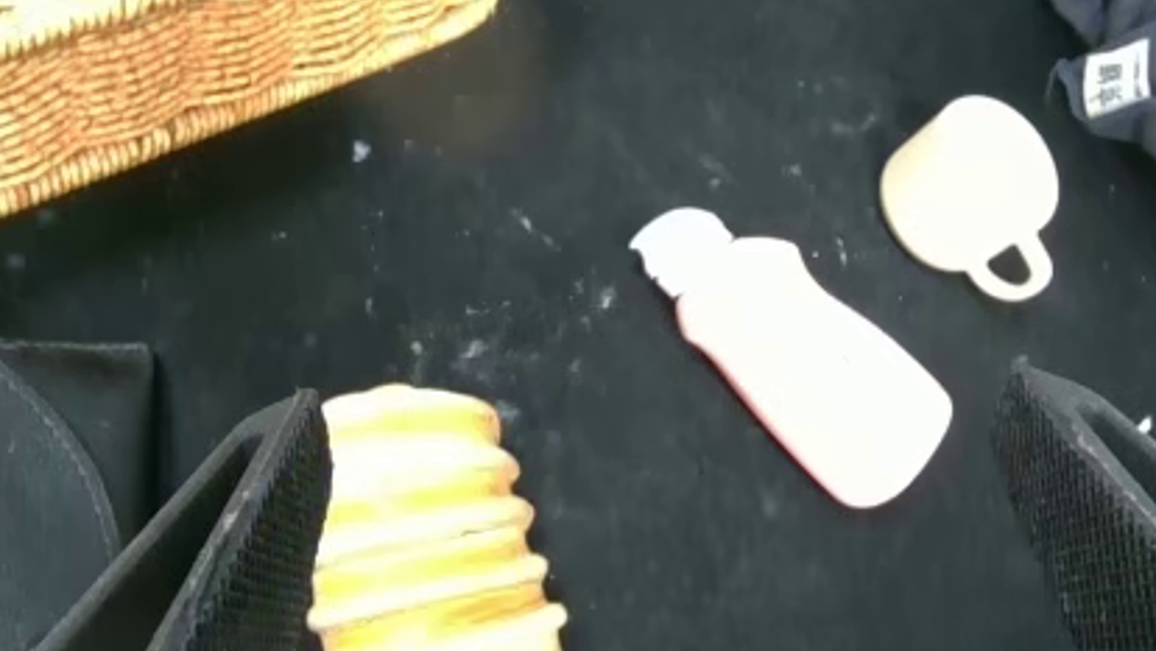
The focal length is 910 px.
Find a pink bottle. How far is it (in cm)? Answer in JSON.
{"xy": [844, 398], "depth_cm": 28.7}
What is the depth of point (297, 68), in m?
0.266
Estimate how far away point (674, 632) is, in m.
0.276
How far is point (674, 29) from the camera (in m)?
0.342
